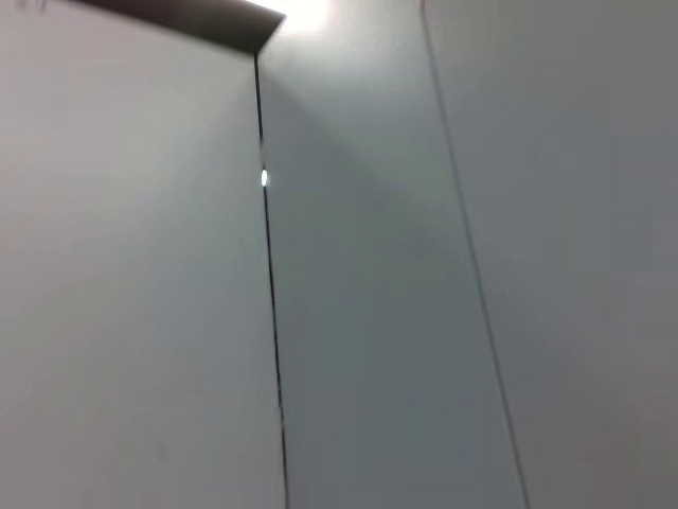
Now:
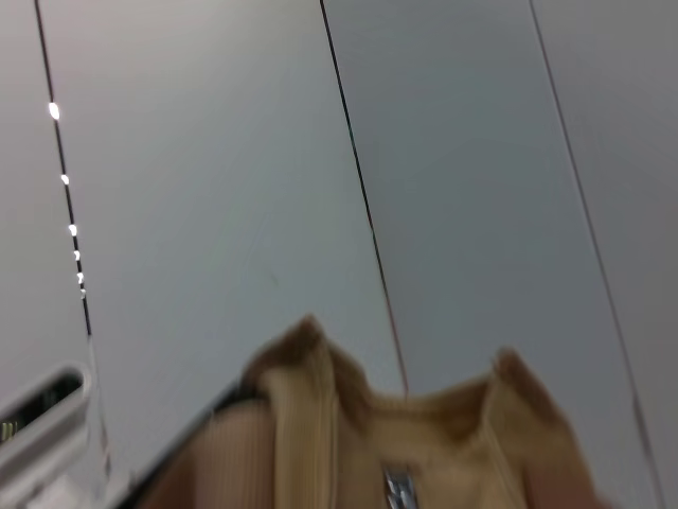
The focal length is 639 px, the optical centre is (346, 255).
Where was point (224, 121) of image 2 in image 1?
[142, 286]
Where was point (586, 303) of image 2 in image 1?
out of view
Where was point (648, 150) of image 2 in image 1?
[575, 388]
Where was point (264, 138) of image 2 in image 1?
[182, 310]
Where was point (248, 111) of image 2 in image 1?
[171, 280]
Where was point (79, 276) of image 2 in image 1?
out of view
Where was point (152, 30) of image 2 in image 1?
[88, 185]
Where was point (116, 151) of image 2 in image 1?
[14, 299]
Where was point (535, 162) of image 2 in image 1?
[459, 381]
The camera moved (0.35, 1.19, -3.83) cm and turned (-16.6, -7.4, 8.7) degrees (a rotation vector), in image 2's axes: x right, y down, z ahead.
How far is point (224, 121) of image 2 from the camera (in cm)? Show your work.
Same point in image 1: (142, 286)
Lens distortion: small
With the camera's turn undone = (142, 286) rotated by (16.6, 7.4, -8.7) degrees = (219, 125)
Shift in x = 219 - 224 = -5 px, too small to triangulate
Depth ≈ 90.8 cm
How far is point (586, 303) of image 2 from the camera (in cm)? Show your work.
Same point in image 1: out of view, so can't triangulate
Depth ≈ 60.3 cm
